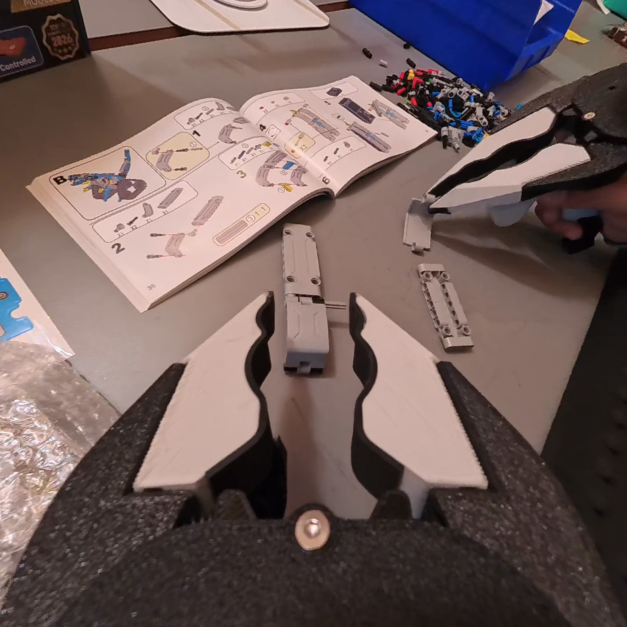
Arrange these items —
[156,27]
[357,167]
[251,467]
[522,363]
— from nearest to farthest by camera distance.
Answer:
[251,467] → [522,363] → [357,167] → [156,27]

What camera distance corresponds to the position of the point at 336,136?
30.1cm

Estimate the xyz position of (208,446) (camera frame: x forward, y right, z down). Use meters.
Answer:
(0.068, -0.023, 0.029)

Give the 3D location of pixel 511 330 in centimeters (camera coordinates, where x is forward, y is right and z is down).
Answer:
(24.7, 15.7, 1.4)

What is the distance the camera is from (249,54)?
0.369m

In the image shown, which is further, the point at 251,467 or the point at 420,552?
the point at 251,467

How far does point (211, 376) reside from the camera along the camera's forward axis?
8.7 centimetres

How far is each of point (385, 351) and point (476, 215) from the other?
0.913ft

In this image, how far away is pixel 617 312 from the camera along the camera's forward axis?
0.264 meters

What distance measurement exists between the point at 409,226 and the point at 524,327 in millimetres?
126

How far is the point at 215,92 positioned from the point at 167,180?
14.6 cm

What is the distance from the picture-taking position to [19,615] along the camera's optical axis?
4.4 centimetres

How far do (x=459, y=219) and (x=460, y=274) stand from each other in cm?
6.9

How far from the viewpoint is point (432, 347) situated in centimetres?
22.3

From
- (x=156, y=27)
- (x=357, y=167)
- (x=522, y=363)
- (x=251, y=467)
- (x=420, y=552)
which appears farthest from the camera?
(x=156, y=27)

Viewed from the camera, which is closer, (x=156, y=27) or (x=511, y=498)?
(x=511, y=498)

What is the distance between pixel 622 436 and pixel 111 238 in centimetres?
35.1

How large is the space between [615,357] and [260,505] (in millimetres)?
273

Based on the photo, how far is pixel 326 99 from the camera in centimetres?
34.7

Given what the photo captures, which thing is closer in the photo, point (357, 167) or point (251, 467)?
point (251, 467)

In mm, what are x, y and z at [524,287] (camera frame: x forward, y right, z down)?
(276, 186, -22)

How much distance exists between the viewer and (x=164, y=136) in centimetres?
24.8

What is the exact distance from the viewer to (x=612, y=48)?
773 mm
